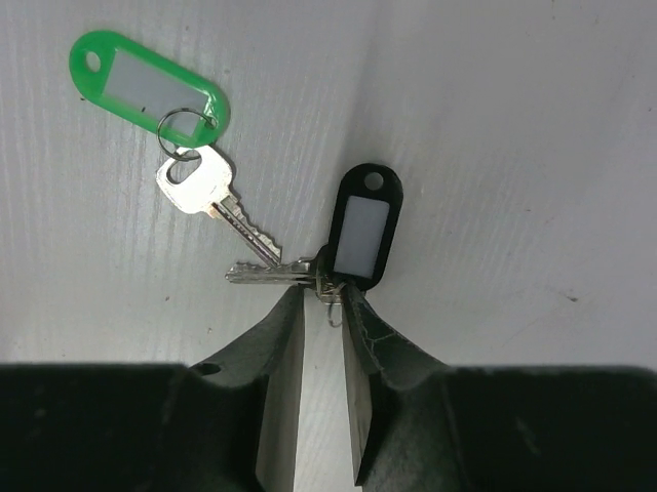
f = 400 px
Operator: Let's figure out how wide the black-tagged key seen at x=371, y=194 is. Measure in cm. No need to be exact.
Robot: The black-tagged key seen at x=371, y=194: about 2 cm.
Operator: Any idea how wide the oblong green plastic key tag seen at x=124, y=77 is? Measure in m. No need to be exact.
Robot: It's about 0.02 m across.
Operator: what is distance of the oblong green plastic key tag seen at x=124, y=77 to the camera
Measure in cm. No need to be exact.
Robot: Close to 12 cm.
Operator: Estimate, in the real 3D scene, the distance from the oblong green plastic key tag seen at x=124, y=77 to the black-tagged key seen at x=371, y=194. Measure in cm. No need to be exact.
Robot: ~9 cm
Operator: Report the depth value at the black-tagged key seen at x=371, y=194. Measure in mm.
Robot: The black-tagged key seen at x=371, y=194 sits about 138 mm away.
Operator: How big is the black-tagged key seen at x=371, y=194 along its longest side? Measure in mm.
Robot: 43 mm end to end.
